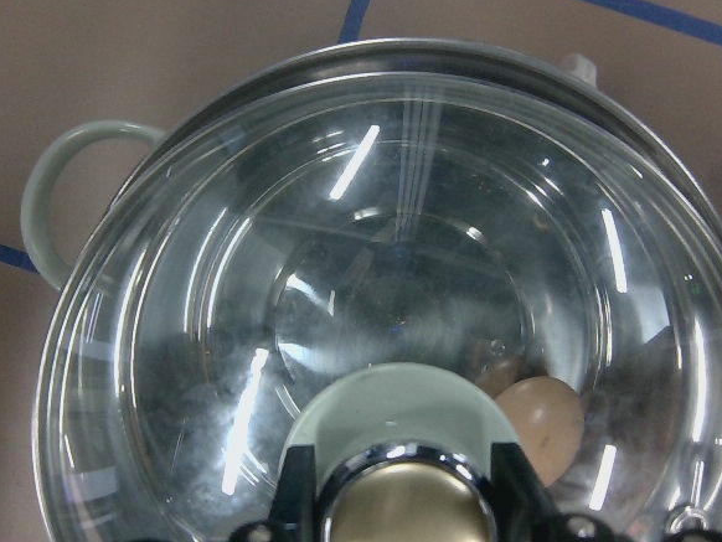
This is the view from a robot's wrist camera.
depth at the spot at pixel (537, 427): 24.3 centimeters.
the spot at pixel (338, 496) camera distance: 13.2 centimeters.
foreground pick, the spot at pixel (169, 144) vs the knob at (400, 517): The knob at (400, 517).
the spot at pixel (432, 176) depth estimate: 21.6 centimeters.
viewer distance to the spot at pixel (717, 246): 17.9 centimeters.
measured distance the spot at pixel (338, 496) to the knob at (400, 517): 1.5 centimeters.
